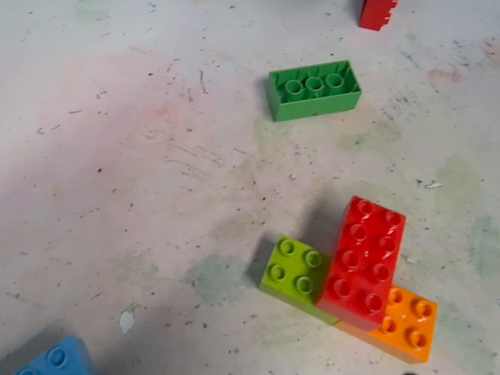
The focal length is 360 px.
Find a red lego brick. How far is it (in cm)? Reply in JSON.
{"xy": [363, 264], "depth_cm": 19.6}
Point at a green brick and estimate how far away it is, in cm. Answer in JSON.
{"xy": [299, 268], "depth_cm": 21.4}
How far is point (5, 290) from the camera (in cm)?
23.3
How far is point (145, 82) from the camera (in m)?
0.305
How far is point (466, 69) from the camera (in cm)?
30.2
